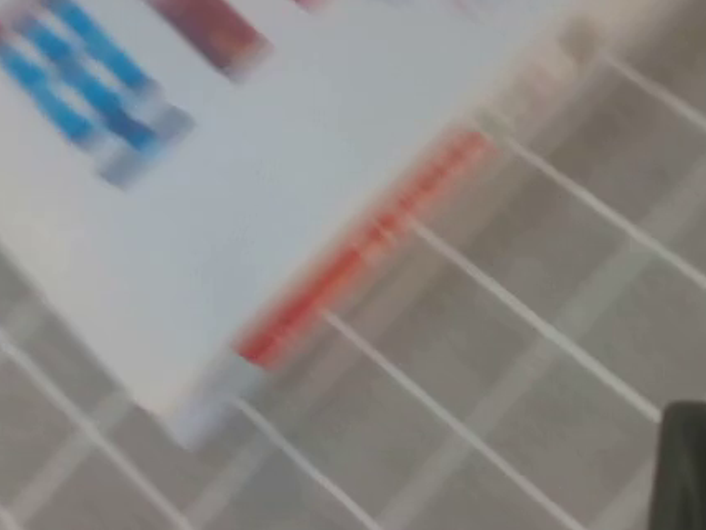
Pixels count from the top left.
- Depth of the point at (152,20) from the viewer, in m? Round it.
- Around 0.35 metres.
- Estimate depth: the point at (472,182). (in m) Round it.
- Around 0.32 metres.
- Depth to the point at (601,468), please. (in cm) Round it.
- Around 28 centimetres.
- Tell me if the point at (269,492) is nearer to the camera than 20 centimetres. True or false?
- False.
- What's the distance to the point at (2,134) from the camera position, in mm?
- Around 353 millimetres.
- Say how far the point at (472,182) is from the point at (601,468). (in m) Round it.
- Around 0.10 metres.
